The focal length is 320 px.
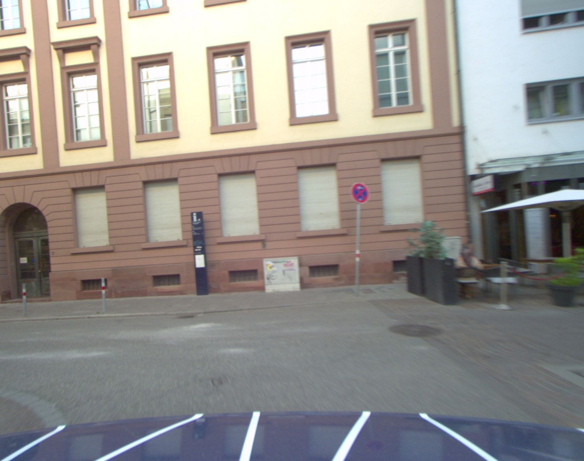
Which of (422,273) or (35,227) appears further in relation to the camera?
(35,227)

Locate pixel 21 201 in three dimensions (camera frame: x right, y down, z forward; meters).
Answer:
(-9.86, -1.05, 10.86)

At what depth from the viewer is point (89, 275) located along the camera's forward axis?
10.7m

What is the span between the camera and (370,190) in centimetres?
1100

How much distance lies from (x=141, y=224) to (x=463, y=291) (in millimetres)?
9774

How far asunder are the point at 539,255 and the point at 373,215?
17.1ft

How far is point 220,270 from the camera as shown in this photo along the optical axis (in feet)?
35.5

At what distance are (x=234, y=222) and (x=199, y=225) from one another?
1235 millimetres

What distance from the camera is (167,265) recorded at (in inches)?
427

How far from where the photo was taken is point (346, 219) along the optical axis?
1093cm

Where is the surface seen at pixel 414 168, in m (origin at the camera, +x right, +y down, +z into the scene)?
(3.90, -1.99, 11.26)

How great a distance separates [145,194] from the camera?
36.6 ft

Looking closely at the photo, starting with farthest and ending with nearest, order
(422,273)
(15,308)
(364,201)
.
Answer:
(15,308)
(364,201)
(422,273)

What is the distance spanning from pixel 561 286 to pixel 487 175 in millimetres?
4814

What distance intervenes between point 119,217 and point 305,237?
6523 millimetres

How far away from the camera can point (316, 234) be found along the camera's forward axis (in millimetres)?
11177

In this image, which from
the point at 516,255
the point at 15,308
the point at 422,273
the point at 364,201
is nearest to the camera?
the point at 422,273

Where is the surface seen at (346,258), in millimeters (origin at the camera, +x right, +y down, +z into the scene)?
(1701, 925, 10894)

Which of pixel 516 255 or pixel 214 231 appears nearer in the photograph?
pixel 214 231

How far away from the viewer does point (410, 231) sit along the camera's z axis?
1094 centimetres

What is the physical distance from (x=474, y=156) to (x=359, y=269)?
16.6ft

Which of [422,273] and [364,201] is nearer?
[422,273]

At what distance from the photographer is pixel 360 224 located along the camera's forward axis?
11.0 metres
